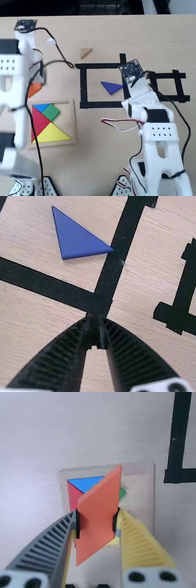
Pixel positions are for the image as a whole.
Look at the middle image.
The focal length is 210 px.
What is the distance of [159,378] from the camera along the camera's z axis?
0.08 m

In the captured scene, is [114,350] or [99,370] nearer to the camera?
[114,350]

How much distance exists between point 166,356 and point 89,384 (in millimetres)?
78

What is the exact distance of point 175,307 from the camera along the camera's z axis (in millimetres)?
209

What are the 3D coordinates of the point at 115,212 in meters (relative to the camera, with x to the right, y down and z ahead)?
(0.017, -0.080, 0.208)

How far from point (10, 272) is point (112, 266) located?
90 mm

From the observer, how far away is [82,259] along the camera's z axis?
19.9 centimetres

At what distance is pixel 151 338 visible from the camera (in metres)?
0.20

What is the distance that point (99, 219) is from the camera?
205 millimetres

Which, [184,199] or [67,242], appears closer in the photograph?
[67,242]

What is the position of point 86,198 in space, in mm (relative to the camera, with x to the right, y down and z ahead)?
(-11, -91, 205)

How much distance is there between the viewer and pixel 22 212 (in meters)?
0.19

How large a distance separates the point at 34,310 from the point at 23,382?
11.0cm

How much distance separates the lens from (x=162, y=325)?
8.11 inches

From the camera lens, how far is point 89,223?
0.666 ft

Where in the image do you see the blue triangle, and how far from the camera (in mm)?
[77,238], 192 mm

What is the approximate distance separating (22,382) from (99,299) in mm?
121

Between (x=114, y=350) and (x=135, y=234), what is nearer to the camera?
(x=114, y=350)
